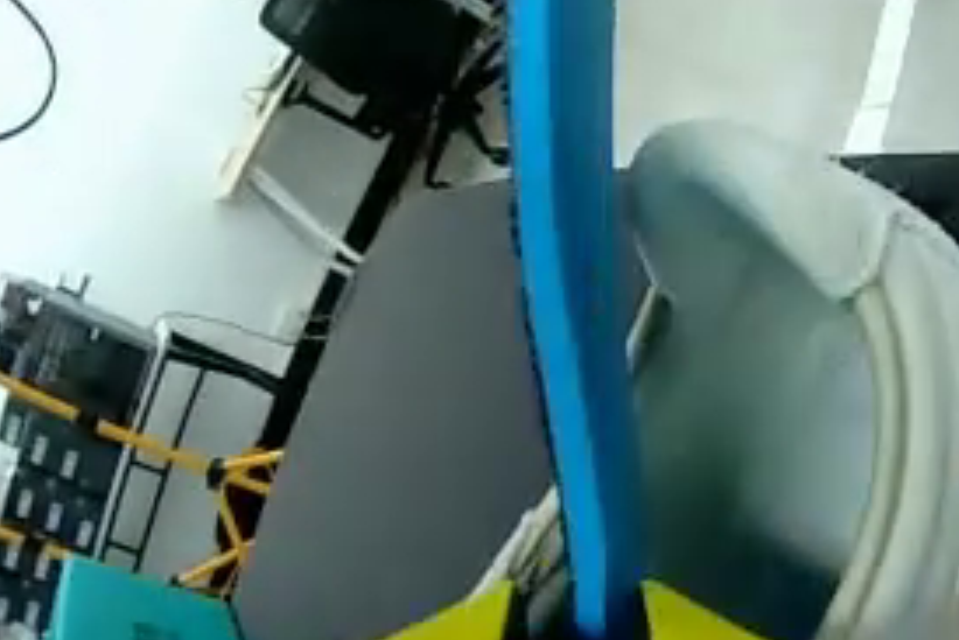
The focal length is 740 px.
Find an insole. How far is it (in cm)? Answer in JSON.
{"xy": [575, 169], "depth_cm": 9.2}
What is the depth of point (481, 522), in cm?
33.1
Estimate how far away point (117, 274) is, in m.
2.539
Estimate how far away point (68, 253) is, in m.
2.411
